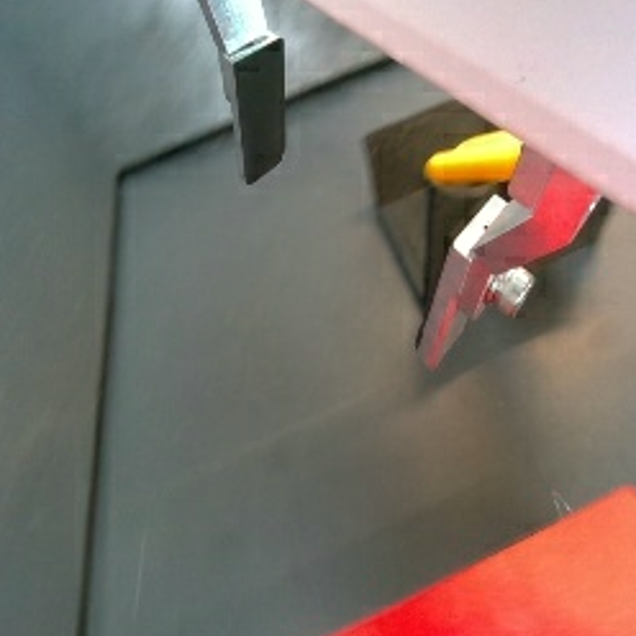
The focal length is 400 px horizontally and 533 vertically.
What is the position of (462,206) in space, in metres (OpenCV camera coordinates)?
(0.072, -0.042, 0.200)

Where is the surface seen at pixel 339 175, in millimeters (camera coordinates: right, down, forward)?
(18, -87, 327)

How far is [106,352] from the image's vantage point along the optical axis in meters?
0.277

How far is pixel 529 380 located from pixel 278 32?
12.48 inches

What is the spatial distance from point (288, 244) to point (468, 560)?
0.630ft

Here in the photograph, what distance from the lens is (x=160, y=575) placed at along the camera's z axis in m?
0.200

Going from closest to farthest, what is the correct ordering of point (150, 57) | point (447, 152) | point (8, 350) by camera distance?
point (8, 350)
point (447, 152)
point (150, 57)

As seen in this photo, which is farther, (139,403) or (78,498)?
(139,403)

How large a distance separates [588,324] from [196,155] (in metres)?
0.330

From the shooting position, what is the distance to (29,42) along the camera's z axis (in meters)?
0.359

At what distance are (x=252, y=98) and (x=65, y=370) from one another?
0.597 feet

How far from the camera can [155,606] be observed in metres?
0.193

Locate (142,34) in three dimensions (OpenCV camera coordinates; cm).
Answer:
(-16.2, -19.7, 36.6)

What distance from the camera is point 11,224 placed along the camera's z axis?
0.886ft

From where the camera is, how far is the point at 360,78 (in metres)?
0.393

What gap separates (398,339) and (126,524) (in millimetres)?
172

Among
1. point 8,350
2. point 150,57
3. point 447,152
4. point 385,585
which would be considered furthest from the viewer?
point 150,57

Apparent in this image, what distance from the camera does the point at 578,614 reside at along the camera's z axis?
12.4cm

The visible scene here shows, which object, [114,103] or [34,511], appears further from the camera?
[114,103]

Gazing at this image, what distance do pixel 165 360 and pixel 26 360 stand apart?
0.078 metres

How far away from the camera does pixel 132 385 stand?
0.260m

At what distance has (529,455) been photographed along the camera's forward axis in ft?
0.650

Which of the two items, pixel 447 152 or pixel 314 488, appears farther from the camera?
pixel 447 152
